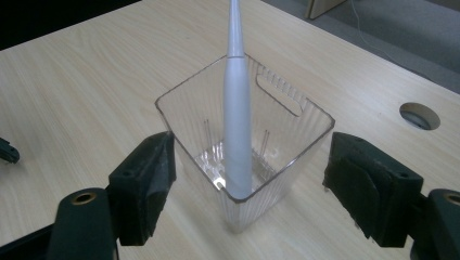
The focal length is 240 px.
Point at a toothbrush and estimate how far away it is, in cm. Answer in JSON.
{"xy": [237, 125], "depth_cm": 19.9}
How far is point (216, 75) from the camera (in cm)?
21.5
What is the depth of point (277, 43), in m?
0.414
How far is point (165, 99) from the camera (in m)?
0.193
